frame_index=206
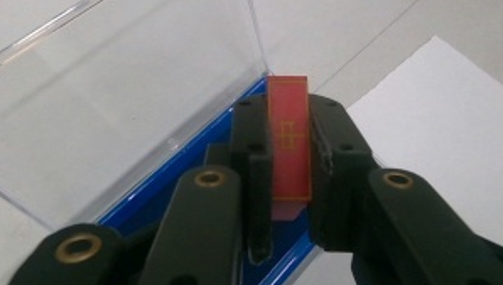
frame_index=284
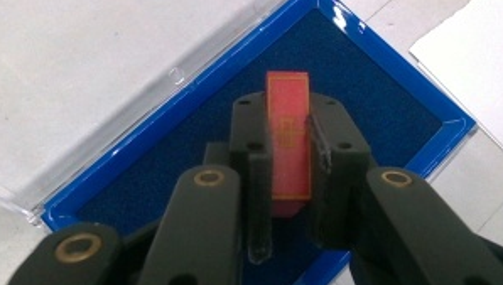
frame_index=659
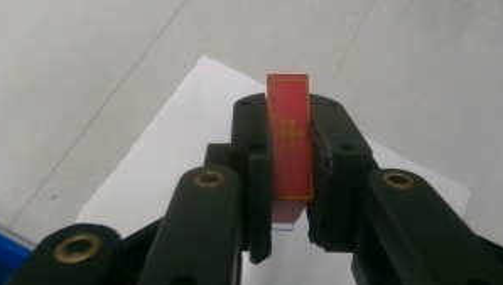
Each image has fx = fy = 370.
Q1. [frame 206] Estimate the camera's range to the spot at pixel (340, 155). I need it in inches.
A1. 3.3

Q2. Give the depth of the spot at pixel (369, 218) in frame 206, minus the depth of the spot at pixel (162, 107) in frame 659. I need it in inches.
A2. -4.0

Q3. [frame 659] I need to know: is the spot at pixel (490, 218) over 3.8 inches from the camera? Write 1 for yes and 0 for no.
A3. 1

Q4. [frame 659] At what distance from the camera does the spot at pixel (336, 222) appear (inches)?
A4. 3.5

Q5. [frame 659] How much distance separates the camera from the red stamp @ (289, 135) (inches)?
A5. 4.1

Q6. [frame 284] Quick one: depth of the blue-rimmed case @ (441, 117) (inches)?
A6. 5.2

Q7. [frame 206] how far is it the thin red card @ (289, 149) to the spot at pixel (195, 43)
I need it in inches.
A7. 6.1

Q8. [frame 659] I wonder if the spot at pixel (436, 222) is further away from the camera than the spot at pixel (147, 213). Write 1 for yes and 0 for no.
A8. 0

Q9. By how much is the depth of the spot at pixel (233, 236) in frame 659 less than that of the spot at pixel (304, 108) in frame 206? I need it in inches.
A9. 1.8

